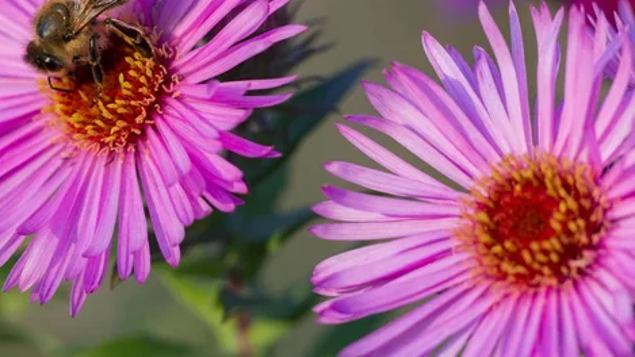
<question>What's the z-distance of the pink aster flower @ [88, 130] from the camera?</question>
<answer>13.2 centimeters</answer>
<question>Roughly how far is the pink aster flower @ [88, 130] from the green leaf @ [295, 133] in the actual scene?</question>
<answer>1.8 centimeters</answer>
<question>Estimate the camera's range to the bee @ [88, 2].</question>
<answer>13.2 centimeters</answer>
<question>Range to the point at [87, 199]?</question>
<answer>12.4 centimeters</answer>
<question>Estimate the true distance between the flower disc florets @ [534, 221] and the bee @ [88, 2].</question>
<answer>3.9 centimeters</answer>
<question>Guess how far the flower disc florets @ [534, 221] is from the lens.</question>
<answer>11.7 centimeters</answer>
<question>How far away from the viewer does the point at [515, 85] sit?</question>
<answer>11.3 centimeters</answer>
<question>Camera-to-green leaf @ [295, 133] range?</question>
<answer>12.5 centimeters</answer>
